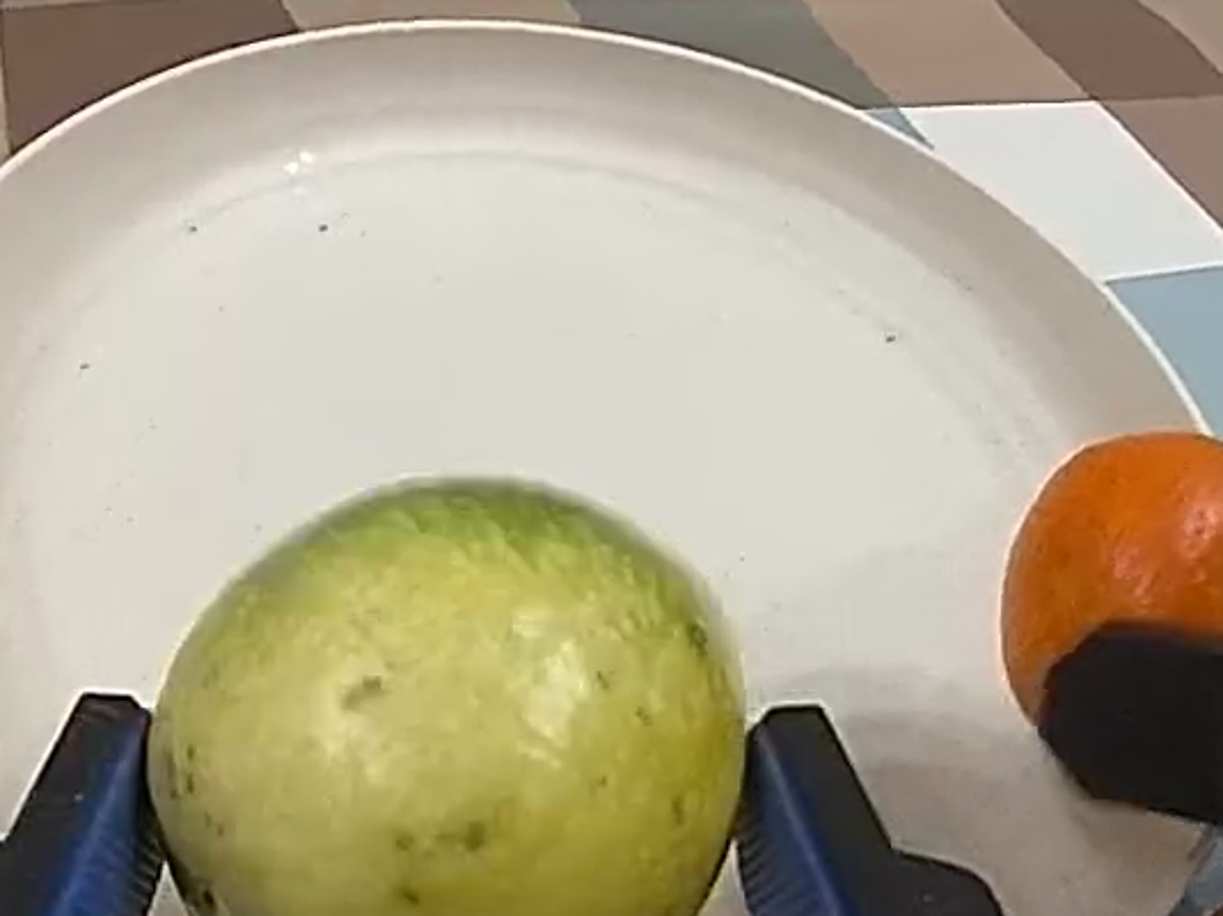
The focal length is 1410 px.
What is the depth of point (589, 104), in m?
0.317
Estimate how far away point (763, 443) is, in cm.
26.3
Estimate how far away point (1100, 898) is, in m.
0.183
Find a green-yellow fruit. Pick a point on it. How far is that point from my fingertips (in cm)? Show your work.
Where the fingertips would meet: at (445, 737), depth ≈ 13.1 cm
Green-yellow fruit: at (438, 756), depth ≈ 10.2 cm
Ahead = object depth − fingertip depth = 10.2 − 13.1 = -2.9 cm
Right of the fingertips ≈ 0.0 cm
Down from the fingertips ≈ -0.6 cm
Straight-line distance = √(ahead² + right² + down²) = √((-2.9)² + 0.0² + (-0.6)²) = 3.0 cm
